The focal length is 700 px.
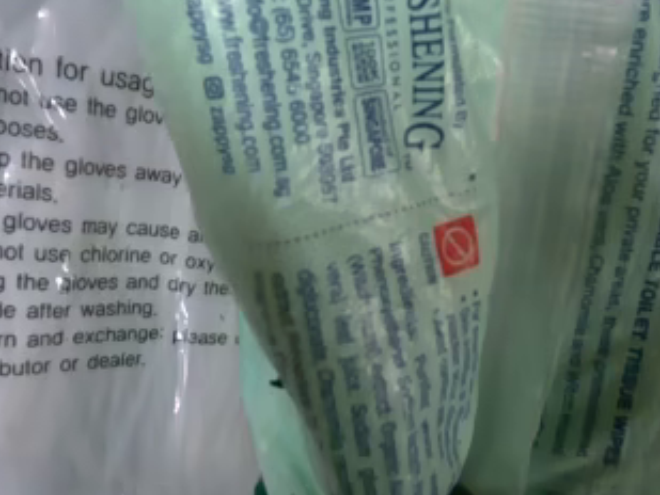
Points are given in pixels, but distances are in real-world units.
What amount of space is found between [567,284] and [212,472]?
0.057 m

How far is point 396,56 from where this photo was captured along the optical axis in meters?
0.069

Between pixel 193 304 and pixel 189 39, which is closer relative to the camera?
pixel 189 39

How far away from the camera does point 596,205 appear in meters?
0.088

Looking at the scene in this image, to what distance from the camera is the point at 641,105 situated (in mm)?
85

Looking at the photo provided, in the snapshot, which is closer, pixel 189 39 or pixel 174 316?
pixel 189 39

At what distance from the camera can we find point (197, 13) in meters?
0.066

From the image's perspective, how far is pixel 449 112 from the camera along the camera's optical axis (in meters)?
0.071

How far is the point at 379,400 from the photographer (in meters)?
0.072

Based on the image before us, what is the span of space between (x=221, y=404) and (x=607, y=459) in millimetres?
56

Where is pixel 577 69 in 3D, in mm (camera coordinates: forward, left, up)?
(85, -31, 22)

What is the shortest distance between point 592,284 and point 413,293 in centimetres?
3.2

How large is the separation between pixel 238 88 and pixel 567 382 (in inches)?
2.35

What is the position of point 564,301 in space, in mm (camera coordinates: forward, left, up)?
(90, -31, -7)

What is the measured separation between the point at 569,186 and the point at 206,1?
0.162 feet

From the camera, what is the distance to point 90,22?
0.089 metres

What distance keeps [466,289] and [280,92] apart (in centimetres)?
2.8

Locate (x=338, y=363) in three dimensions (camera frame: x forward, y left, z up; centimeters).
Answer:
(7.1, -0.1, -1.2)

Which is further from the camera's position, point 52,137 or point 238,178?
point 52,137

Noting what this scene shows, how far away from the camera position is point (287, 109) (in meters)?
0.068

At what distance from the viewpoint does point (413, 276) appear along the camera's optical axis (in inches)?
2.80
